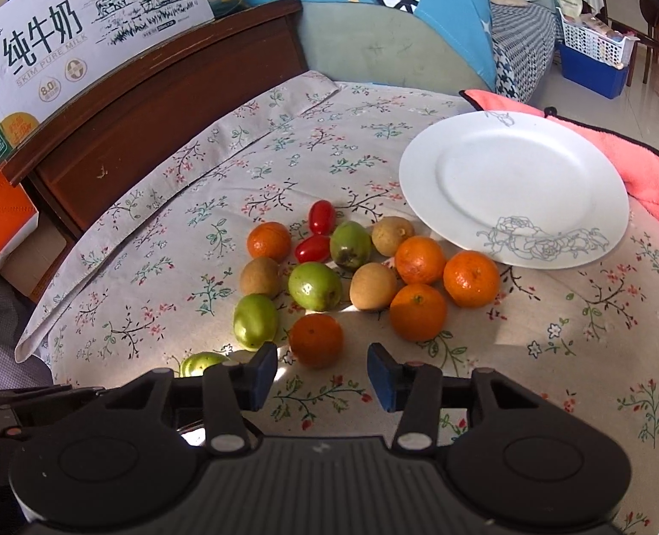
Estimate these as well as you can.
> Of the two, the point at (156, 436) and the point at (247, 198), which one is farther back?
the point at (247, 198)
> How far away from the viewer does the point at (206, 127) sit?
around 0.381 m
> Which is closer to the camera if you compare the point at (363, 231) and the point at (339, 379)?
the point at (339, 379)
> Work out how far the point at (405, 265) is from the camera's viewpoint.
around 0.178 m
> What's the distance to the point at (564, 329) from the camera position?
around 0.147 m
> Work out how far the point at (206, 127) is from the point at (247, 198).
around 0.176 m
